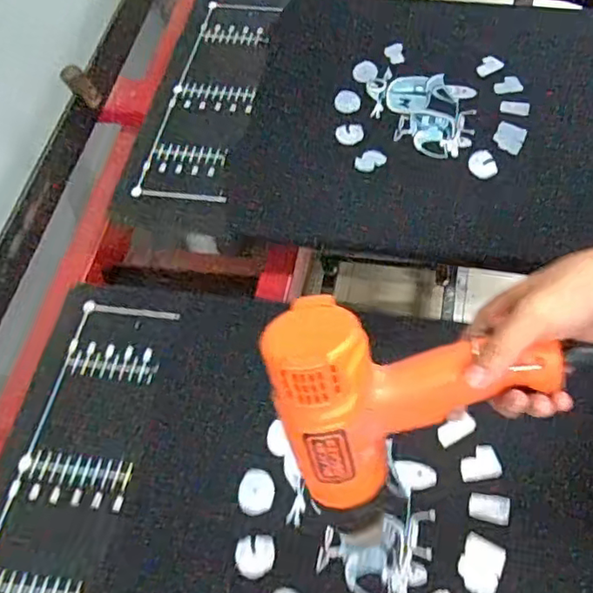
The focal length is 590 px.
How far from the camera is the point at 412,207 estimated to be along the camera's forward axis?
711 millimetres

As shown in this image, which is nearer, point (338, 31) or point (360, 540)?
point (360, 540)

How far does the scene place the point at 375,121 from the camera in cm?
72.8

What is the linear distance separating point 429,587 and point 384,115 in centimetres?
52.3

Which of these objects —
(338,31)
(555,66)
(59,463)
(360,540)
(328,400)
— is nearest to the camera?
(328,400)

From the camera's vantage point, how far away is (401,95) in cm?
74.1

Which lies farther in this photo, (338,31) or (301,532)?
(338,31)

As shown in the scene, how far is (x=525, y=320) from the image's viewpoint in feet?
1.121

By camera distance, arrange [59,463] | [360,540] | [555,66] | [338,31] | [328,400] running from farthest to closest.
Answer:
[338,31]
[555,66]
[59,463]
[360,540]
[328,400]

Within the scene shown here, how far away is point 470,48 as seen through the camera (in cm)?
74.8

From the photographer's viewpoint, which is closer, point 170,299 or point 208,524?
point 208,524

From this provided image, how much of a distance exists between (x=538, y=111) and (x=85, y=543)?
66.5 centimetres

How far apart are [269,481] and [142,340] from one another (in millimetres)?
206

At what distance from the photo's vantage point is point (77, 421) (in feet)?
2.111

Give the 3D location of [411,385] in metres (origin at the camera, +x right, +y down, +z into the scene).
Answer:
(0.077, 0.056, 0.382)

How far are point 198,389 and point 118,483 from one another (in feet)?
0.351

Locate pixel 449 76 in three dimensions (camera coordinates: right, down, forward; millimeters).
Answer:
(204, -293, 742)

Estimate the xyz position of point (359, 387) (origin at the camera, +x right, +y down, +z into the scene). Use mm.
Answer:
(42, 55, 372)

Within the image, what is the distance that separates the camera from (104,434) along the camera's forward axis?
0.633 m

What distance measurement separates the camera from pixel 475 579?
0.503 metres

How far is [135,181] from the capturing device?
76.5 cm

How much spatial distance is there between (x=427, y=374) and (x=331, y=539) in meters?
0.234

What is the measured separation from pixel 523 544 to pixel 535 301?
0.883 ft
